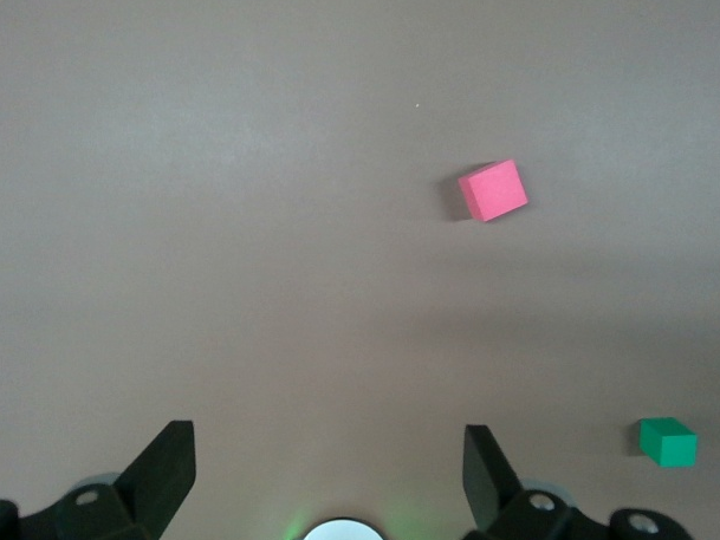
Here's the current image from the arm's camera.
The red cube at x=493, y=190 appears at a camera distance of 22.6 inches.
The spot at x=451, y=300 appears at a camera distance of 26.0 inches.
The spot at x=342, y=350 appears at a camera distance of 26.5 inches.
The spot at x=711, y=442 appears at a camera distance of 27.6 inches.
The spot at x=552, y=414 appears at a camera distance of 27.2 inches.
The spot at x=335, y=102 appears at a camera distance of 24.1 inches.
